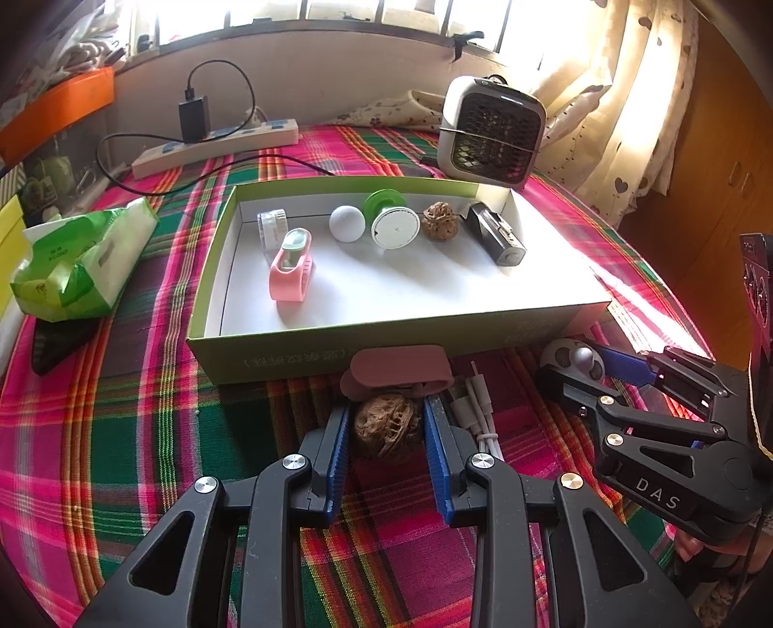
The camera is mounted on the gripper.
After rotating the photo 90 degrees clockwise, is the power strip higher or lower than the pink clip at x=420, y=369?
Higher.

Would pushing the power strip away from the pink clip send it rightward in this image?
No.

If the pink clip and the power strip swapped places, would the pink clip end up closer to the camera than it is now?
No.

